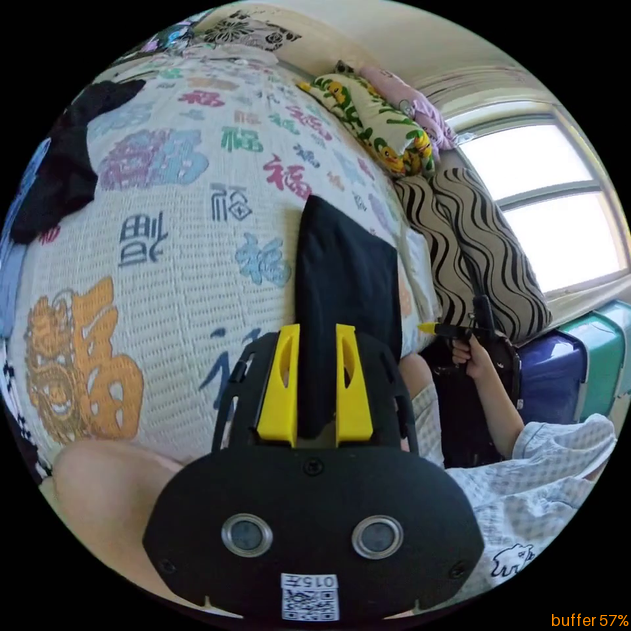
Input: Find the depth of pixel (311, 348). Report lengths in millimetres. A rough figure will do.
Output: Looks like 250 mm.
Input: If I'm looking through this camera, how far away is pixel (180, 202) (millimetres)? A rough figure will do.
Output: Roughly 170 mm.
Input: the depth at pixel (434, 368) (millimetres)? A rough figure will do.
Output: 661 mm or so.
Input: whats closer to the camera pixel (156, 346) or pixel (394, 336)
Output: Pixel (156, 346) is the nearer one.
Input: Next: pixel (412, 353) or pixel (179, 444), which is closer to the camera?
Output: Going with pixel (179, 444).
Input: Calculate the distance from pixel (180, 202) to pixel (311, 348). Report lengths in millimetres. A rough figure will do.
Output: ~270 mm
